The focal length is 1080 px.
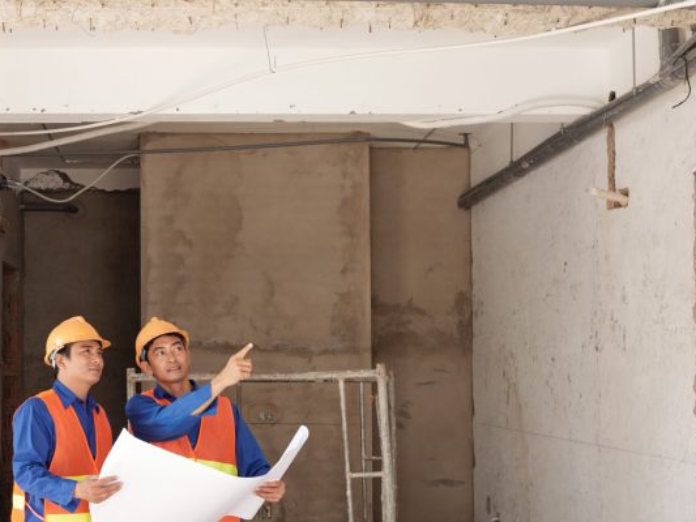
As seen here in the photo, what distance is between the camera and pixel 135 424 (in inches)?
152

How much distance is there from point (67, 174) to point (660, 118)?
6.27 metres

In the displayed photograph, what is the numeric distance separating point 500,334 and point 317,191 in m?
1.84

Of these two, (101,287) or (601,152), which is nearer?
(601,152)

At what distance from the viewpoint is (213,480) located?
3518 mm

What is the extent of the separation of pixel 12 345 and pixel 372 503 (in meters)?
3.51

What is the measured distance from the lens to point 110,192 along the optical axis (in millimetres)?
10113

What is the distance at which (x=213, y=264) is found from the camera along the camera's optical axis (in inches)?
336

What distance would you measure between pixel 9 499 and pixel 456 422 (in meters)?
3.85

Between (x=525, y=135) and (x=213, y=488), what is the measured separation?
460 cm

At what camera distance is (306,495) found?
8403 mm

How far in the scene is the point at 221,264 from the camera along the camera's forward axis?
8543mm

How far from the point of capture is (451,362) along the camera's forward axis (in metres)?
9.27

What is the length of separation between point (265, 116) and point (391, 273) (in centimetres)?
361

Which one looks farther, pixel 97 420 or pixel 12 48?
pixel 12 48

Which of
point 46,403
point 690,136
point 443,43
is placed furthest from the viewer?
point 443,43

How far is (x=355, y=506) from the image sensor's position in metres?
8.31

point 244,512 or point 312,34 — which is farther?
point 312,34

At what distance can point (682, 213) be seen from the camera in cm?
487

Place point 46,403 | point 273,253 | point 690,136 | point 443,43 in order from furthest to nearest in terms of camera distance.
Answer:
1. point 273,253
2. point 443,43
3. point 690,136
4. point 46,403

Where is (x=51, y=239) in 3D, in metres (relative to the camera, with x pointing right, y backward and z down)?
(-2.77, -10.04, -0.20)

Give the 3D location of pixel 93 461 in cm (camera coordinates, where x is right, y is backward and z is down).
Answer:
(-88, -371, 69)

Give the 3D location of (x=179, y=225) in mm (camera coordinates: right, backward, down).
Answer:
(-1333, -8507, -284)
